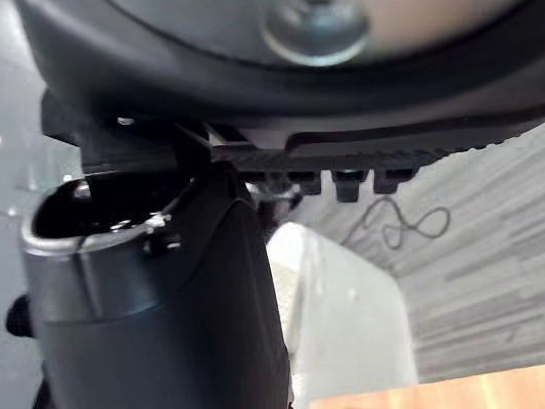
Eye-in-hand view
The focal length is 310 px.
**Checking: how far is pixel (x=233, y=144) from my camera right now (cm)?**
7.8

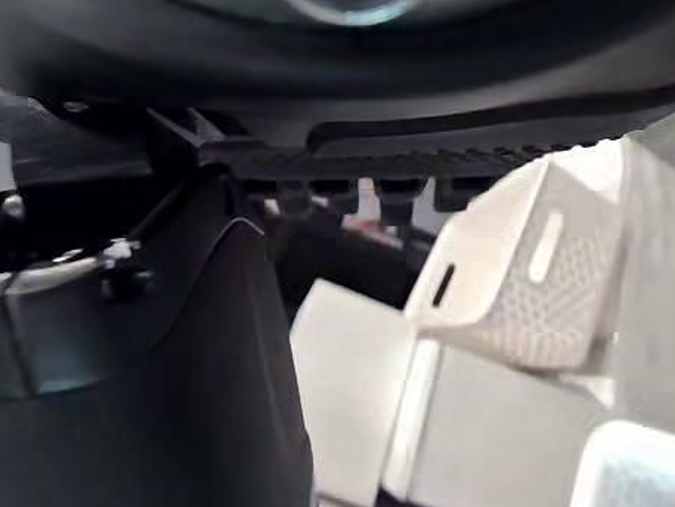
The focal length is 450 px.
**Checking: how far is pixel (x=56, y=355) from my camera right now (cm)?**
5.1

